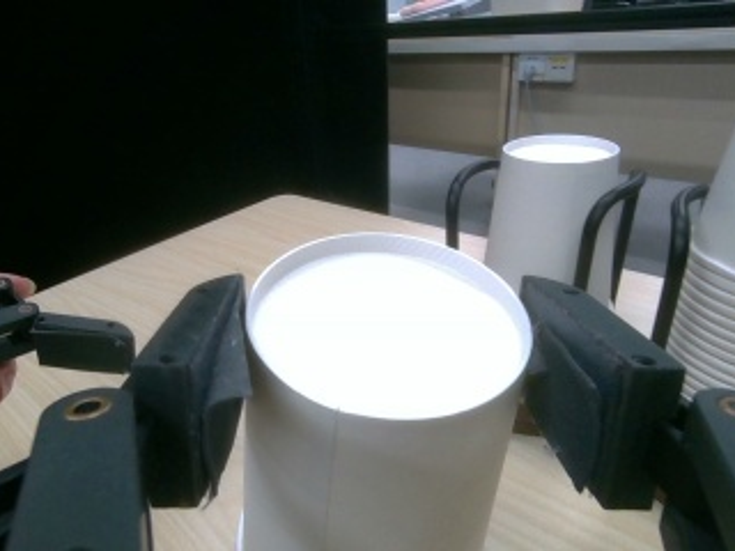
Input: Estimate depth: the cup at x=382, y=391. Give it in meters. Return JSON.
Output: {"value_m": 0.07}
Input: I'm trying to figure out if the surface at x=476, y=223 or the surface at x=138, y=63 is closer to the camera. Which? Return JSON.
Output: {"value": "surface at x=138, y=63"}
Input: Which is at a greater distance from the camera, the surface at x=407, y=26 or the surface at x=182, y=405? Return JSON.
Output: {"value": "surface at x=407, y=26"}
